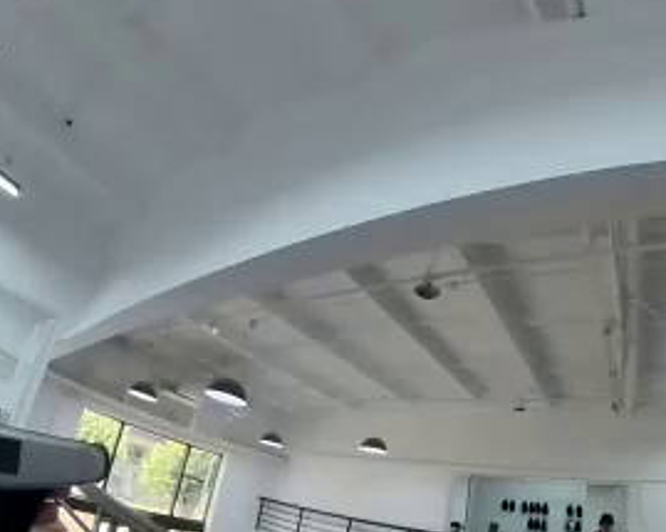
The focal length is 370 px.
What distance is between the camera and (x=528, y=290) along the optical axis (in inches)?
144.20

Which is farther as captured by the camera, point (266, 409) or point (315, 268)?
point (266, 409)

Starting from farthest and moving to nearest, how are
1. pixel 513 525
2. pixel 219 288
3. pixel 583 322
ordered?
pixel 513 525
pixel 583 322
pixel 219 288

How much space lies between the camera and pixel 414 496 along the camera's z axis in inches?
253.08

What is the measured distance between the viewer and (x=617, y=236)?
237.0cm

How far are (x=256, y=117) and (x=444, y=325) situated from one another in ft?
11.157

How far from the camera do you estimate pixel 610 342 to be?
3583 mm

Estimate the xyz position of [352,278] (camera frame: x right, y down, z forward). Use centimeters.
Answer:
(23.0, 14.2, 457.0)

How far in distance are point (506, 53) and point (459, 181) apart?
0.927m

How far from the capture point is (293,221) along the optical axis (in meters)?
1.766

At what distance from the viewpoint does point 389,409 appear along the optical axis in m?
7.721

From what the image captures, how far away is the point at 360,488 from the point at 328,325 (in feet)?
13.288

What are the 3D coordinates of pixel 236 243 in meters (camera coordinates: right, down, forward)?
(-0.497, -0.120, 2.050)

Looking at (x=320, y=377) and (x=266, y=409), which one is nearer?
(x=320, y=377)

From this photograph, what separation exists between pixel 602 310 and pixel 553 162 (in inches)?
134.55

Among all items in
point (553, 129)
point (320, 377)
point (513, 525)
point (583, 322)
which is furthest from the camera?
point (320, 377)

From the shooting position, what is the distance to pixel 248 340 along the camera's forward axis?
700.1 cm

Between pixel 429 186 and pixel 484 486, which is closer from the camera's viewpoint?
pixel 429 186

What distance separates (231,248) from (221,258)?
7.4 cm

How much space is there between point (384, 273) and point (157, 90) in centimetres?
284.1

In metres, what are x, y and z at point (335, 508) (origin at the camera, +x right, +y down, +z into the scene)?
(-0.231, 5.252, 7.274)

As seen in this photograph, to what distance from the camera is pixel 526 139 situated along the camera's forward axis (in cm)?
112.6

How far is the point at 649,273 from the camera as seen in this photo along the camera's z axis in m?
2.633
